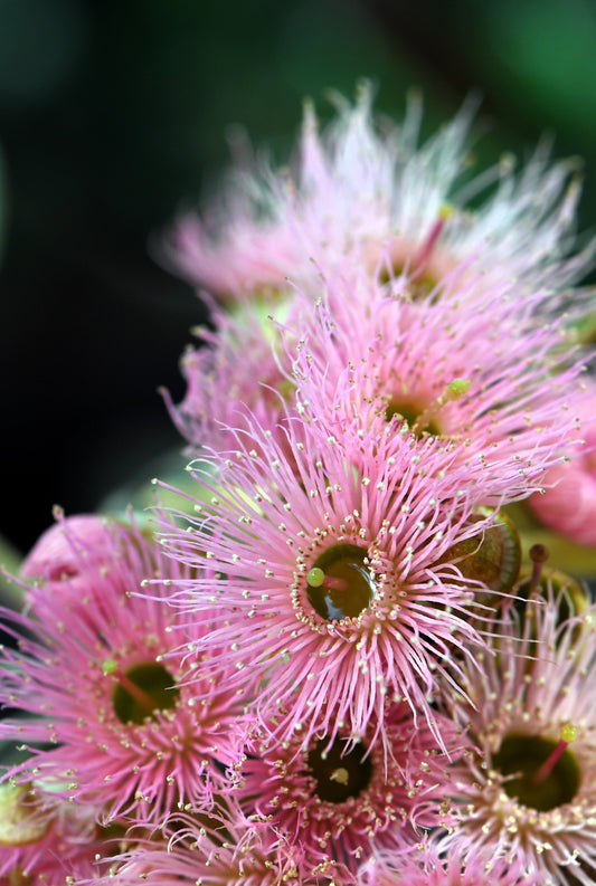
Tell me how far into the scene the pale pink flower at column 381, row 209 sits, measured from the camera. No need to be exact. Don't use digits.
one hundred thirty-nine millimetres
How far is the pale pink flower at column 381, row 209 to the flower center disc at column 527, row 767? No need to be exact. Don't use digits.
fifty-eight millimetres
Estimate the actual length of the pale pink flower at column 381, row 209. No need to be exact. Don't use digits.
forty-two millimetres
